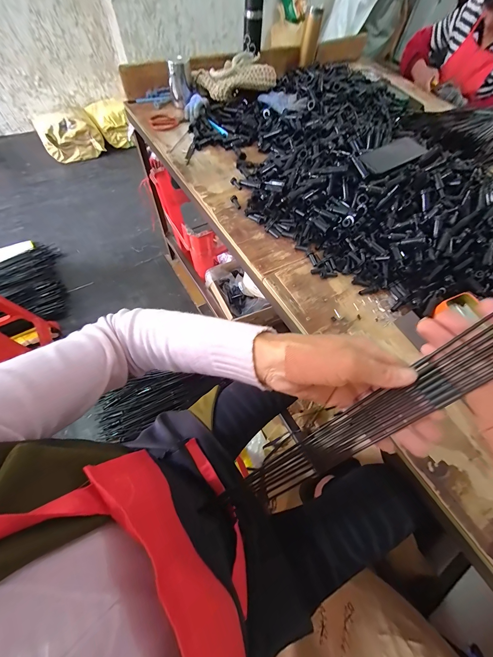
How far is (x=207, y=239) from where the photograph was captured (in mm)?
967

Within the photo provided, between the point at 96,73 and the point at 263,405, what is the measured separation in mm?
2652

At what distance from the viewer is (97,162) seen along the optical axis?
1856 mm

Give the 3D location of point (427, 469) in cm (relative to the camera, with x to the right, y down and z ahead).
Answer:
(28.1, 21.9, 39.1)

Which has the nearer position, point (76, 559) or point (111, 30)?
point (76, 559)

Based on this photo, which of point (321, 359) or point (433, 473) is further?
point (433, 473)

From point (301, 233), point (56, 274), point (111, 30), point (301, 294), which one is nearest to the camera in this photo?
point (301, 294)

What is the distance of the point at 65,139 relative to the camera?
1.68 m

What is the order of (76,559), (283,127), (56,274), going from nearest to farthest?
(76,559), (283,127), (56,274)

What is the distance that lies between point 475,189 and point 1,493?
0.90 meters

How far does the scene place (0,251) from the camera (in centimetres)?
137.4

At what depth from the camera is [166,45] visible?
1886mm

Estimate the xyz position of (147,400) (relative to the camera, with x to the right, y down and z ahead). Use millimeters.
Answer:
(-410, 300, 1042)

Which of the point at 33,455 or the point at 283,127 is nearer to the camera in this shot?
the point at 33,455

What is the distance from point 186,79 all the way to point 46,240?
1223mm

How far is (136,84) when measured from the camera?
32.70 inches

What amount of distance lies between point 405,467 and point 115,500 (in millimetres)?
424

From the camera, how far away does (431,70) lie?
3.514ft

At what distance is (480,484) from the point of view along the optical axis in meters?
0.38

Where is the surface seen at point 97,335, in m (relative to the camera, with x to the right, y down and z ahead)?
(-0.184, 0.009, 0.311)

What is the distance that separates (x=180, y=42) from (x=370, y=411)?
113.19 inches

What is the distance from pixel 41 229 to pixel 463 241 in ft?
6.42

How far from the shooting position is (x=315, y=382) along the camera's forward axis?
213 millimetres
